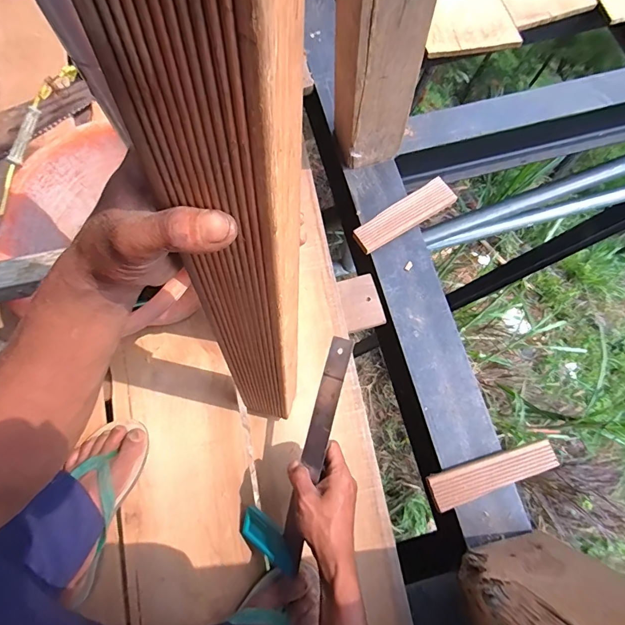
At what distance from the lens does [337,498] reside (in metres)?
0.459

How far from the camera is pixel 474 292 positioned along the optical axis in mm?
2111

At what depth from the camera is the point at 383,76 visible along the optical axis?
54.7 cm

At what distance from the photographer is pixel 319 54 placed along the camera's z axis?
2.652 ft

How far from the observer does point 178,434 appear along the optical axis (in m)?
0.611

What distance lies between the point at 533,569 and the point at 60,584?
1.875 ft

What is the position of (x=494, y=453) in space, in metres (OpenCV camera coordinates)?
(0.276, 0.214, 0.591)

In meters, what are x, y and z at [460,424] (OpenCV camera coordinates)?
(0.234, 0.177, 0.616)

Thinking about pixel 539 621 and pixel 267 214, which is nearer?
pixel 267 214

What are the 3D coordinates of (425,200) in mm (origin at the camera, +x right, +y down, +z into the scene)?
(204, -201, 696)

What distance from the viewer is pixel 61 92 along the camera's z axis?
50.7 cm

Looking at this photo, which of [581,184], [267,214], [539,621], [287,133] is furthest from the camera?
[581,184]

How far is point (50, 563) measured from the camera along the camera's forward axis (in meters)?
0.487

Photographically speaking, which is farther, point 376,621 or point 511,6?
point 511,6

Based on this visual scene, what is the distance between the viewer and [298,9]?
0.140m

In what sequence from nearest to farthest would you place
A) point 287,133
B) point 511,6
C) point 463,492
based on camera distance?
point 287,133
point 463,492
point 511,6

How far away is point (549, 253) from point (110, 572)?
1949 millimetres

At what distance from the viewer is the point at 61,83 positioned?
19.80 inches

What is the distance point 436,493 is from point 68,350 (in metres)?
0.511

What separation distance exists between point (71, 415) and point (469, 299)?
2175 mm

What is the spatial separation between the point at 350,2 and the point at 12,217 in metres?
0.499

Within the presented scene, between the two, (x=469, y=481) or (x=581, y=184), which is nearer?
(x=469, y=481)

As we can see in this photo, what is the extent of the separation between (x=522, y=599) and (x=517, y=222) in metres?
1.163
